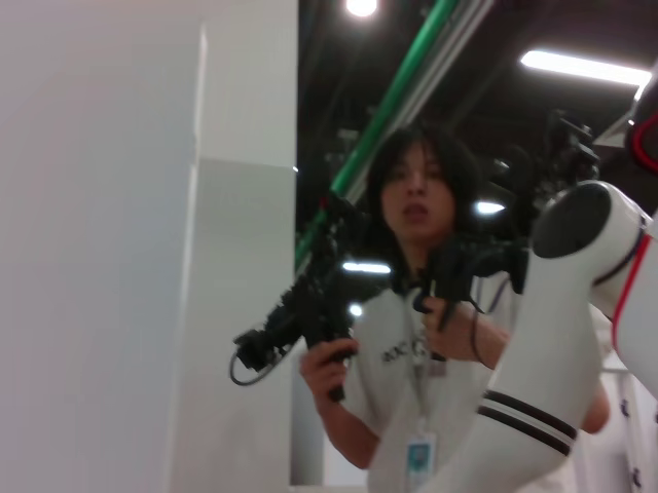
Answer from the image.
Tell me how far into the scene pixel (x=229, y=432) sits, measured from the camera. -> 1.60 meters.
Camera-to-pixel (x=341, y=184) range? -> 4.15 meters.
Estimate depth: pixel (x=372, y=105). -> 4.16 meters.
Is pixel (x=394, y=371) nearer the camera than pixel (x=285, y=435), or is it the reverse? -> Pixel (x=394, y=371).
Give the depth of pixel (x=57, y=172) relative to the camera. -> 0.75 meters.
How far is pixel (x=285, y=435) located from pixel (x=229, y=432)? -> 0.14 meters.
